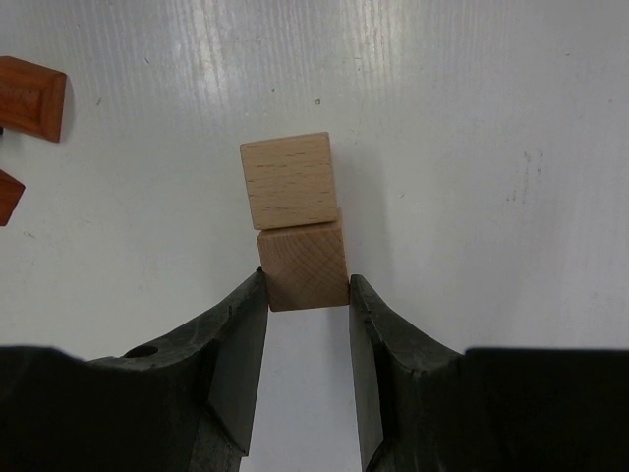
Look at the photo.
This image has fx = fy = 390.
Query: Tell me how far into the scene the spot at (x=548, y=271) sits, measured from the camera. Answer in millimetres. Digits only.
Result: 212
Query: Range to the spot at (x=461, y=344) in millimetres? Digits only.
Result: 227
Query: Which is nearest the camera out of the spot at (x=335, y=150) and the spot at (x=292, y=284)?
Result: spot at (x=292, y=284)
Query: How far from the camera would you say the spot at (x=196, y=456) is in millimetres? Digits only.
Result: 73
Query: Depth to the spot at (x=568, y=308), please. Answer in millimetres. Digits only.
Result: 218
